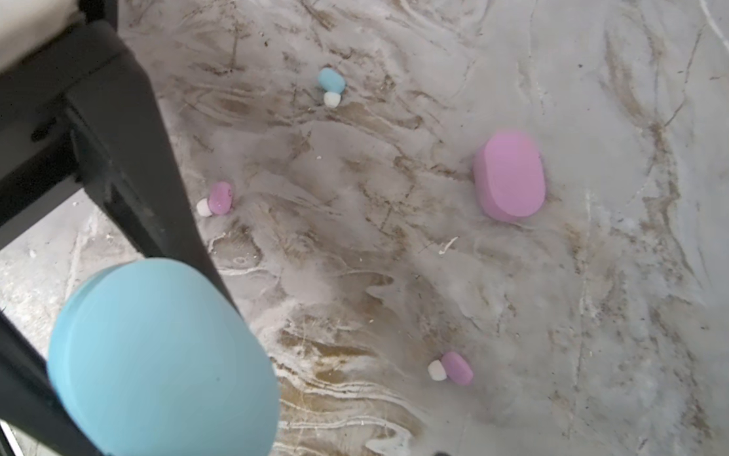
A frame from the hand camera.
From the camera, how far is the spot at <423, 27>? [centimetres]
36.8 cm.
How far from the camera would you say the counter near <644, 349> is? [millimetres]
357 mm.
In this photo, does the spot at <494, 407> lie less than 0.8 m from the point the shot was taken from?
Yes.
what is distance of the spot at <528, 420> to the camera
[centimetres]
32.6 cm.
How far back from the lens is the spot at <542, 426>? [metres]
0.327 m.
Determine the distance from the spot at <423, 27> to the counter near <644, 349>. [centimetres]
27.5 cm.
